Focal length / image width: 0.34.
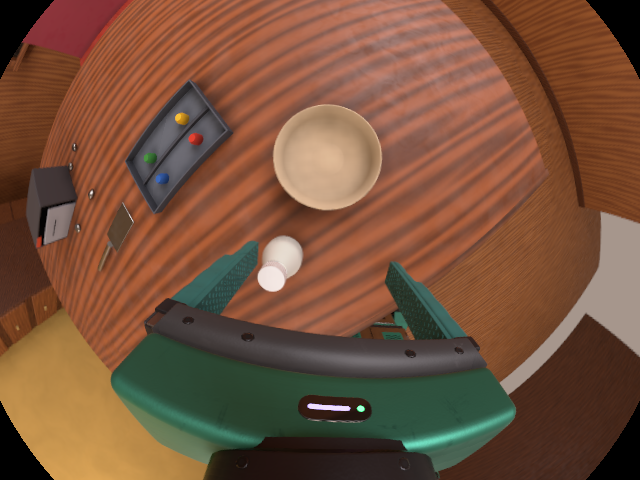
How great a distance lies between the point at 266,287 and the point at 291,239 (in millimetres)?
88

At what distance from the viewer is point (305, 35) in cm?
22.7

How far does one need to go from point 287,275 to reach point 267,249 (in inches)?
1.86

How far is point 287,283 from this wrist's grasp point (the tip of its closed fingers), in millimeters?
146

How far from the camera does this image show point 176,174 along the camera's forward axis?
28.6cm

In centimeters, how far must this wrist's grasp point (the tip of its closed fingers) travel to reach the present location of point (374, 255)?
13.6

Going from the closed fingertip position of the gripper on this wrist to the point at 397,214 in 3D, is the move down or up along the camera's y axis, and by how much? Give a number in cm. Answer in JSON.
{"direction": "up", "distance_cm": 6.0}

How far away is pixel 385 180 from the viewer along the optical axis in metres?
0.289

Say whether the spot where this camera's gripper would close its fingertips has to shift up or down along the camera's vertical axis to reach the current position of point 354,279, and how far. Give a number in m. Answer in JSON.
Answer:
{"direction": "down", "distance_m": 0.039}

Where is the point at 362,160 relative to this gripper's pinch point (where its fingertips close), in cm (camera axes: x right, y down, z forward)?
(5.3, -12.8, 6.1)

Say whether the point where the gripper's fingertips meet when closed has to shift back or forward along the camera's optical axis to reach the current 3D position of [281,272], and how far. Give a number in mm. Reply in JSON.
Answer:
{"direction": "forward", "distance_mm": 24}

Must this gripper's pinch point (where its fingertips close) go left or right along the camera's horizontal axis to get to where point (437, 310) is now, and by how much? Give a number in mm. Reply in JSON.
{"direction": "right", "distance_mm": 71}

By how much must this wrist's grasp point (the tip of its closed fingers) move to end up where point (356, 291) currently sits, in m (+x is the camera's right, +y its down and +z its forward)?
(0.055, 0.060, 0.128)

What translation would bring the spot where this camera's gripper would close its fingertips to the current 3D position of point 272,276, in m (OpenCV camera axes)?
(-0.056, 0.018, 0.026)

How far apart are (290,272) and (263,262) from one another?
36mm

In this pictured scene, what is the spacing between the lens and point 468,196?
0.289m

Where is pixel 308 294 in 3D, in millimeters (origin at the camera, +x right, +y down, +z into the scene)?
(-18, 87, 338)

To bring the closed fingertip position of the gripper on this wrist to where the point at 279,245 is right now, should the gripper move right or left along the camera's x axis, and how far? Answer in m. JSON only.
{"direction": "left", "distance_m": 0.056}

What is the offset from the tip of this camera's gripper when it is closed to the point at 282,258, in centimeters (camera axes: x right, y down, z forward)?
(-4.9, 0.0, 5.0)

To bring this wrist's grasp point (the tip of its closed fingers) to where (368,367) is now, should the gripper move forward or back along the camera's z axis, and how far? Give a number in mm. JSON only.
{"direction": "back", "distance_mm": 147}
